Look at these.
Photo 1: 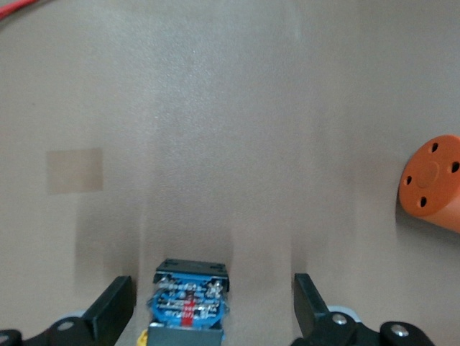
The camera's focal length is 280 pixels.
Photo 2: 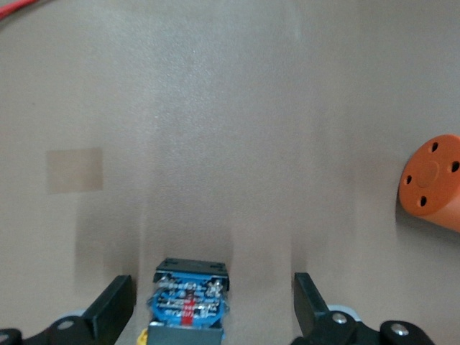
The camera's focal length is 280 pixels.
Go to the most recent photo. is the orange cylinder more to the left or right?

right

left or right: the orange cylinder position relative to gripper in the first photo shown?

right

